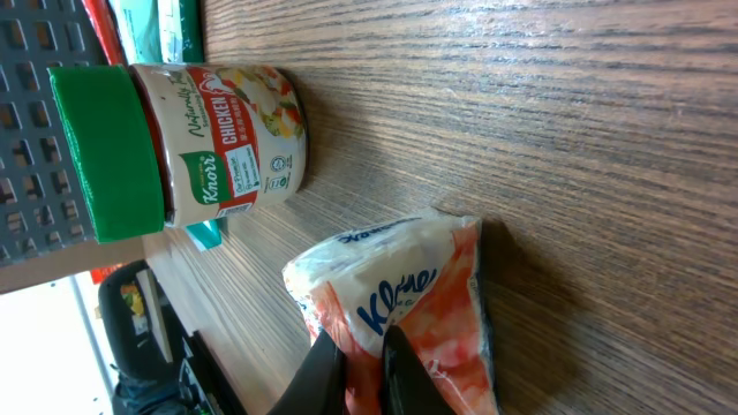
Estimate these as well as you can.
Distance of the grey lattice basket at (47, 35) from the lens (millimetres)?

357

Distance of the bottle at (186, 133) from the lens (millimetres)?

130

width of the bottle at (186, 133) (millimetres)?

81

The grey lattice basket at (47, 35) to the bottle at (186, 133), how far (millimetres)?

361

